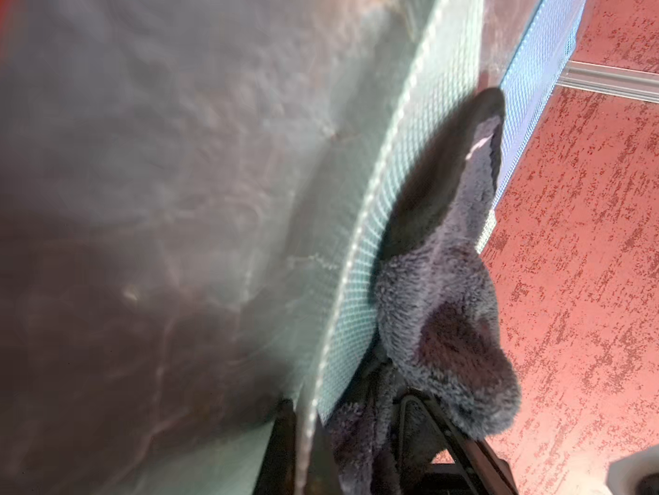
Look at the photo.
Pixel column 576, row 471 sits 26.4 inches from the camera.
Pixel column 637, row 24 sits 20.4 inches from the camera.
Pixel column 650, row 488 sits 6.2 inches from the camera.
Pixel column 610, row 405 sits 25.7 inches from the camera.
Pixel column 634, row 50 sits 22.5 inches from the camera.
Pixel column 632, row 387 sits 25.2 inches from the camera.
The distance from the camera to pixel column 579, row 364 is 26.4 inches.
